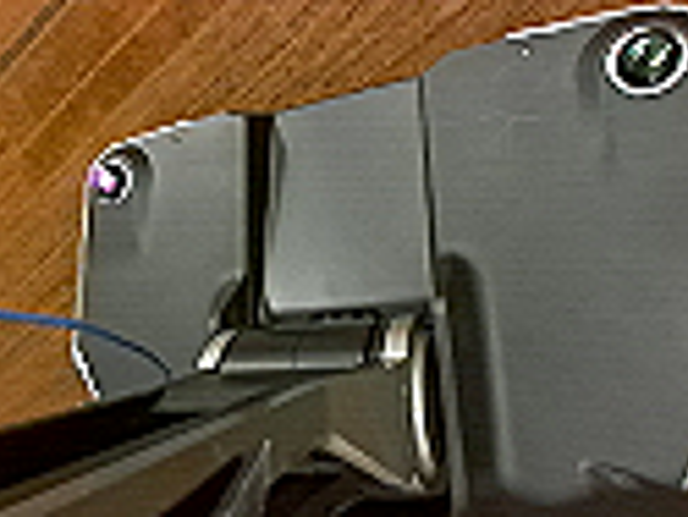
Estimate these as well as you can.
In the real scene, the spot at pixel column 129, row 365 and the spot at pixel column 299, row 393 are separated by 364 mm, point to point.
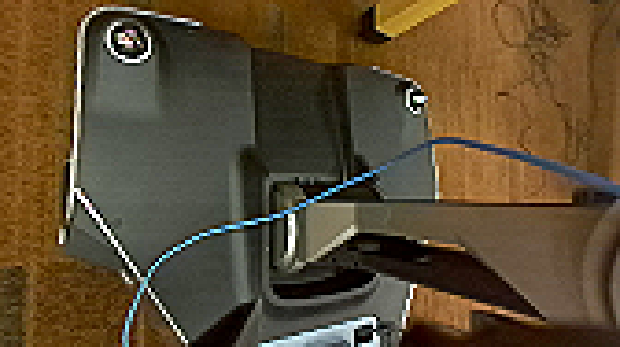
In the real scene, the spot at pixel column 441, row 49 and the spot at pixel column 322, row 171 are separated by 901 mm, point to point.
